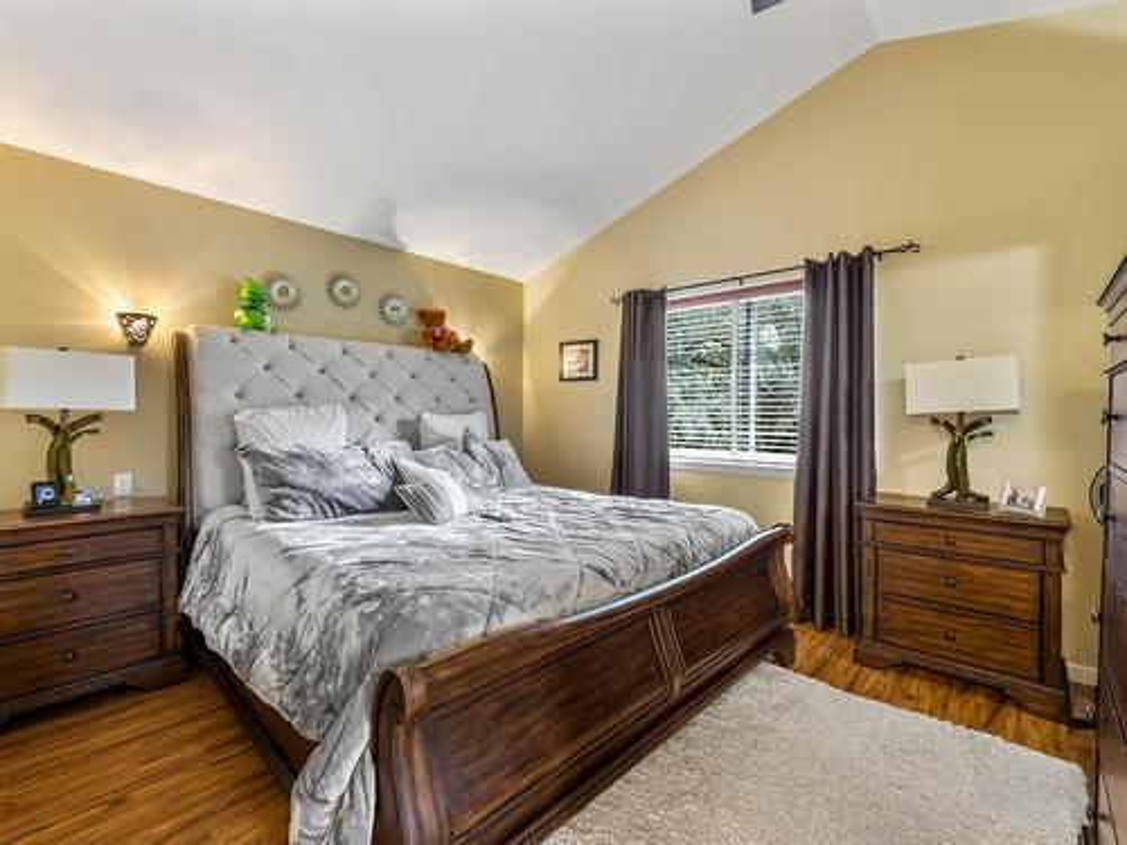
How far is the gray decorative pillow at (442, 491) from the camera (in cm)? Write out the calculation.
Endpoints: (396, 484), (478, 510)
True span ≈ 38.6 cm
Apparent span = √((478 − 396)² + (510 − 484)²) = 86 px
Focal length ≈ 550 px
Distance from the camera = focal length × true span ÷ apparent span = 550 × 38.6 ÷ 86 = 246.9 cm
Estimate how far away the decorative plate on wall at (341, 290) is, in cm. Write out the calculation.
Endpoints: (343, 272), (343, 308)
True span ≈ 23.4 cm
Apparent span = 308 − 272 = 36 px
Distance from the camera = focal length × true span ÷ apparent span = 550 × 23.4 ÷ 36 = 357.5 cm
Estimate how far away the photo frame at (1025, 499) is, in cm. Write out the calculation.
Endpoints: (1000, 498), (1047, 506)
True span ≈ 20.8 cm
Apparent span = √((1047 − 1000)² + (506 − 498)²) = 48 px
Distance from the camera = focal length × true span ÷ apparent span = 550 × 20.8 ÷ 48 = 238.3 cm
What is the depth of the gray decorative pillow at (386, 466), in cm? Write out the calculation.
Endpoints: (373, 441), (403, 508)
True span ≈ 38.6 cm
Apparent span = √((403 − 373)² + (508 − 441)²) = 73 px
Distance from the camera = focal length × true span ÷ apparent span = 550 × 38.6 ÷ 73 = 290.8 cm
